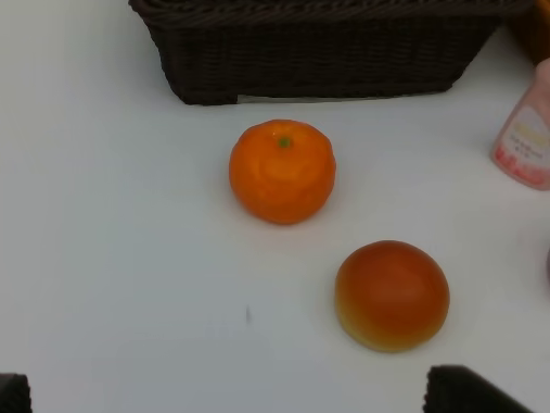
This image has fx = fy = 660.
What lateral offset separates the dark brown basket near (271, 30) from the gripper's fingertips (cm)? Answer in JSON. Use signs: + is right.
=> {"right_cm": 4.1}
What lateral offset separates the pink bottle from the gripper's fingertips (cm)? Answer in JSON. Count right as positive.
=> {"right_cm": 20.6}
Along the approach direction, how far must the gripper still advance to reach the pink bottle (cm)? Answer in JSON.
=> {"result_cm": 32.3}
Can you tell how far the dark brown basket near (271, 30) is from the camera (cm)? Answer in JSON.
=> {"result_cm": 44.1}
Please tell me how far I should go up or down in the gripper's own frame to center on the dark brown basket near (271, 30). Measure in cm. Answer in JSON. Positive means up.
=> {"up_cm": 2.5}
